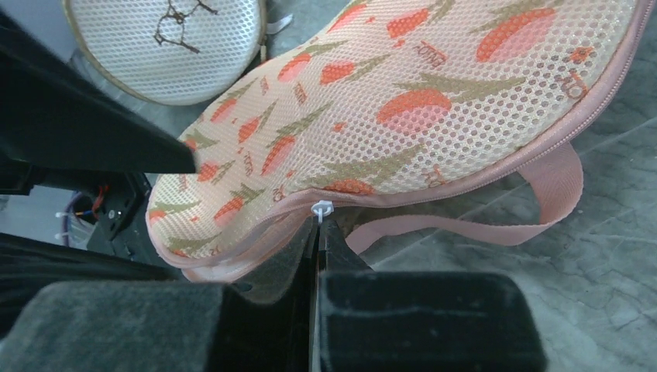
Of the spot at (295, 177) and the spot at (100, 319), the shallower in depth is the spot at (100, 319).
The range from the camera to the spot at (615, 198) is 15.9cm.
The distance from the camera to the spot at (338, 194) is 14.5cm.
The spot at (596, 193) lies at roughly 16.3cm from the camera.
